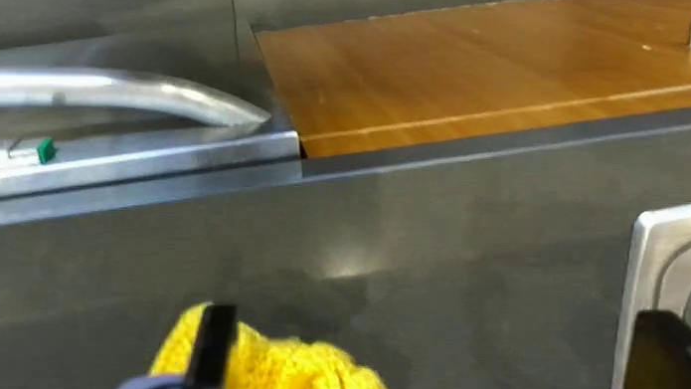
Input: Is point 314,80 nearer the camera than point 440,336, or is it the reverse?
Output: Point 440,336
Input: Out of point 346,39 and point 222,258, which is closer in?
Output: Point 222,258
Input: I need to know which is nearer the camera, point 223,343 or point 501,242.
Output: Point 223,343
Input: Work out how far point 158,250 is from the camera's viewpoint. [cm] No need to be exact.
Output: Roughly 41 centimetres
